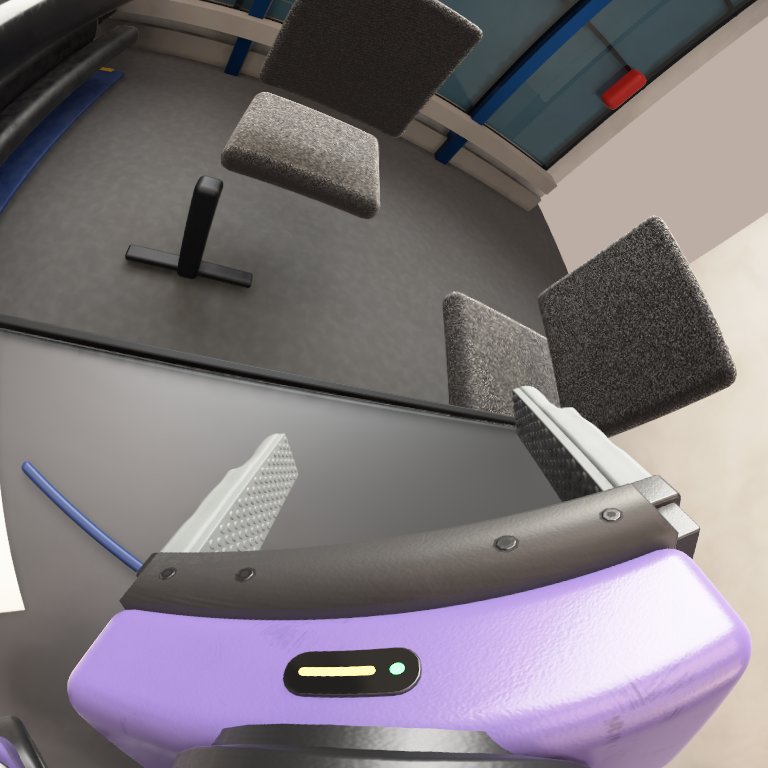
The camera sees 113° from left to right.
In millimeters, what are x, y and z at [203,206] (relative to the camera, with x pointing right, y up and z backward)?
(-512, 504, -943)

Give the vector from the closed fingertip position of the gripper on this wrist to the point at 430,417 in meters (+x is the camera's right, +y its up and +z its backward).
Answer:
(0.058, -0.023, -0.364)

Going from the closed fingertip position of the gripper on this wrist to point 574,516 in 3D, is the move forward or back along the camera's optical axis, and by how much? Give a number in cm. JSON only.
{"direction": "back", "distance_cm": 12.0}

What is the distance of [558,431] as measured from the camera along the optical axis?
12.2 centimetres

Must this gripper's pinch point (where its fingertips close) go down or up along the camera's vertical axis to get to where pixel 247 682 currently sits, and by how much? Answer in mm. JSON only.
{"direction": "down", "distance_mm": 18}

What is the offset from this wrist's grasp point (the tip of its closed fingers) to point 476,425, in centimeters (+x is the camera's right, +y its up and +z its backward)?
(13.6, -4.0, -40.8)

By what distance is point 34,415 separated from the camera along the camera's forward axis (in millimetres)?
275

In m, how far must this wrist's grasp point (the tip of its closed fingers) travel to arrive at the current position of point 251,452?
0.262

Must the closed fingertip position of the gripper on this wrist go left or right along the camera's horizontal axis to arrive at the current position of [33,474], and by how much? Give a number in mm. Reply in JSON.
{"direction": "left", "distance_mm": 334}

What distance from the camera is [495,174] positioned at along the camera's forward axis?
286.8 centimetres

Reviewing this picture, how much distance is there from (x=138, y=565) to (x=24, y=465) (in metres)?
0.147

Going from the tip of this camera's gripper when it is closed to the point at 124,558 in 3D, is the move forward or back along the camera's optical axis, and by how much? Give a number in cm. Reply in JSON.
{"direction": "forward", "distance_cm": 9.0}

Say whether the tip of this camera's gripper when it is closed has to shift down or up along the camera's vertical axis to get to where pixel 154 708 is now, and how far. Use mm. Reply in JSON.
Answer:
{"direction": "down", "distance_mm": 23}

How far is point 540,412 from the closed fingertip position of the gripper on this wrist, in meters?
0.069

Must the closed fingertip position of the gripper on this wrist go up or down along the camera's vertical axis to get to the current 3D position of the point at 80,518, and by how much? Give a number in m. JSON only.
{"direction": "down", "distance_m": 0.098}

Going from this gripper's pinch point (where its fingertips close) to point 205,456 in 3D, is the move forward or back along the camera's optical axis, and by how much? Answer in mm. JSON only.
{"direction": "forward", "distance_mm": 181}

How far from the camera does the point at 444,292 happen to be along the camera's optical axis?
1.959 metres

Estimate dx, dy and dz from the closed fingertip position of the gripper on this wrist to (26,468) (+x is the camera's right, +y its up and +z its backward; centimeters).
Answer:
(-34.2, -5.4, -6.4)
